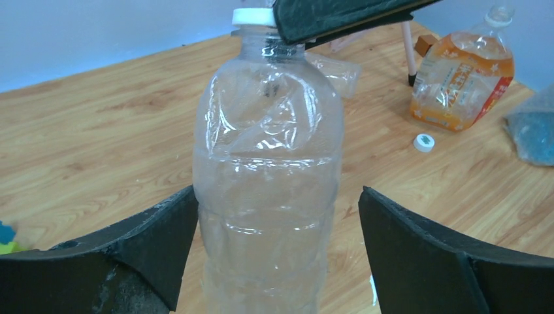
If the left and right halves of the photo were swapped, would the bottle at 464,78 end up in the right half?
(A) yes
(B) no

(B)

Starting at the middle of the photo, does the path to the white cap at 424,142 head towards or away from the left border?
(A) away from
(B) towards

(A)

